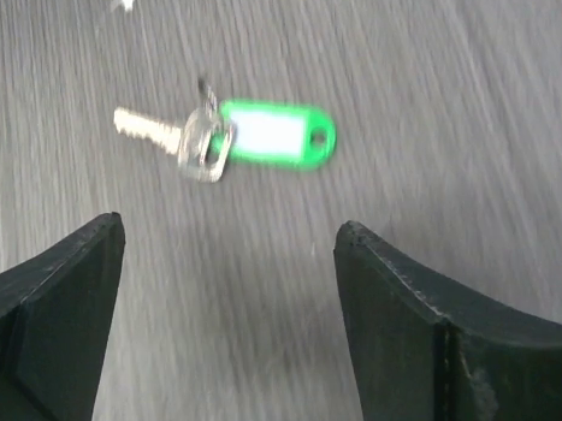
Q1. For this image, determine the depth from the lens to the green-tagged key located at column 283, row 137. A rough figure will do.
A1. 19 cm

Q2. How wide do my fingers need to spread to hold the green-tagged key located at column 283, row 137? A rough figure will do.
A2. 2 cm

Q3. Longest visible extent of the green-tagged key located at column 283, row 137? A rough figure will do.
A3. 4 cm

